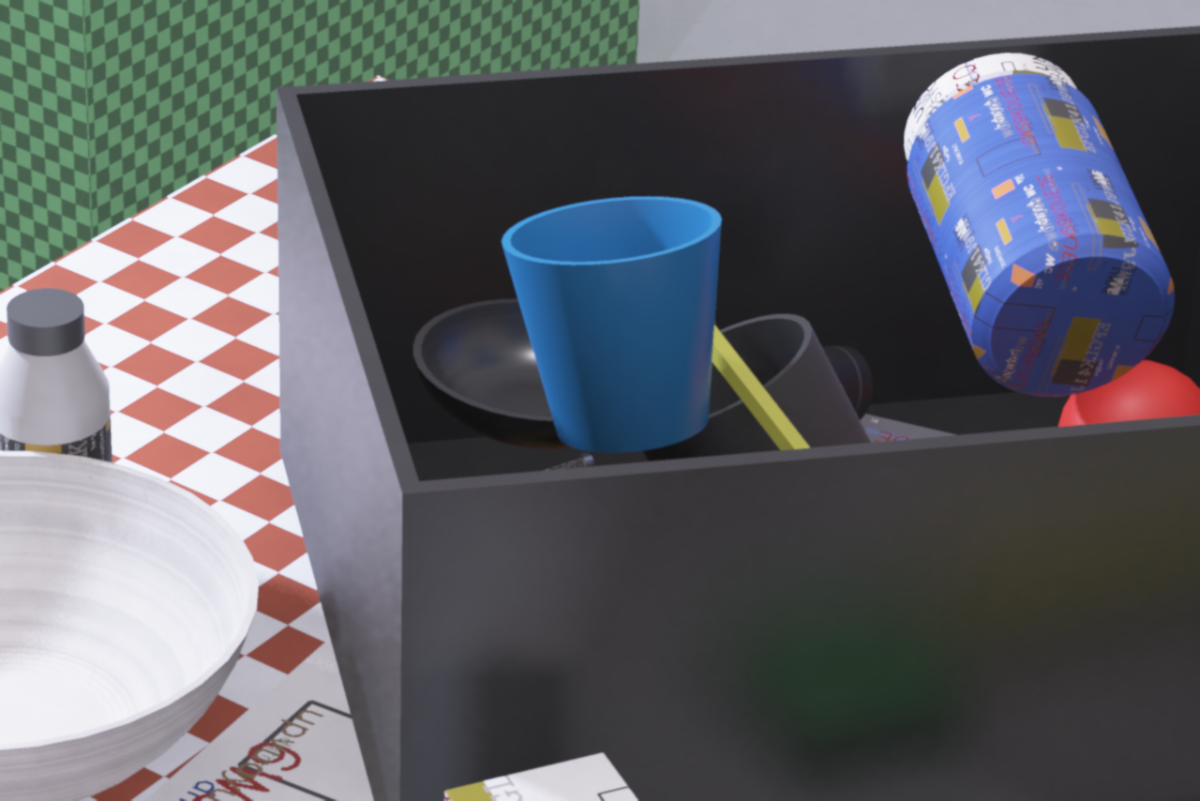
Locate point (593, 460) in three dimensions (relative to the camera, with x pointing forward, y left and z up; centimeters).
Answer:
(170.3, 0.3, -2.5)

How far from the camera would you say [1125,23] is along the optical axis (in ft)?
13.139

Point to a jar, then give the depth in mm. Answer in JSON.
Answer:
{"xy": [1035, 227], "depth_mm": 1556}

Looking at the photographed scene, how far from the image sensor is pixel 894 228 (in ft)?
5.626

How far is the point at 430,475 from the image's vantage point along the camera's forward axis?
1700mm

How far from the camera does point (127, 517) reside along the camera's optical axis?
62.23 inches

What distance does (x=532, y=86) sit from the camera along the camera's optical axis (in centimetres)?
164.4

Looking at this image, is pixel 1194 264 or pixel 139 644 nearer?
pixel 139 644

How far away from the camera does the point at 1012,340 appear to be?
1.569 meters

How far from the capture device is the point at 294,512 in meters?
1.679

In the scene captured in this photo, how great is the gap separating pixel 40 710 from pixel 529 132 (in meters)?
0.307

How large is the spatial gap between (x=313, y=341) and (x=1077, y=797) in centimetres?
33.8

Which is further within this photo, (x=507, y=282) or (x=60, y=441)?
(x=507, y=282)

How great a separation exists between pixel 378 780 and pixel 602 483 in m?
0.172

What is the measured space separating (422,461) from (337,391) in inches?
7.55

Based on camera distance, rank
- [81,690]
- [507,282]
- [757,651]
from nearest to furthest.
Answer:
[757,651] → [81,690] → [507,282]

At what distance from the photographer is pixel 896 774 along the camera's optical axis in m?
1.487

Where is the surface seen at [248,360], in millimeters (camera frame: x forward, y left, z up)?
(1780, 152, 17)
